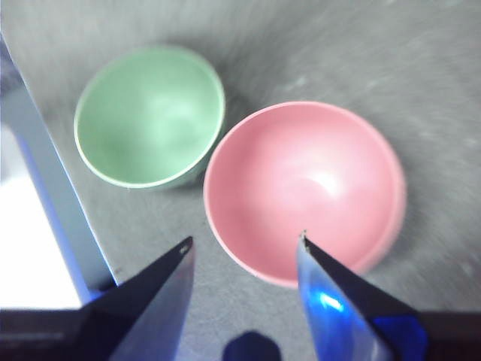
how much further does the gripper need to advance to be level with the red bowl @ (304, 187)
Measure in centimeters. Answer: 19.5 cm
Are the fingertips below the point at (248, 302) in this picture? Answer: no
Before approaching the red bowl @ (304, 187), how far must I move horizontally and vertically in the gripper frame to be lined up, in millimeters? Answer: 58 mm right, 57 mm down
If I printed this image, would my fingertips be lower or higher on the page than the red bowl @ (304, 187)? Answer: lower
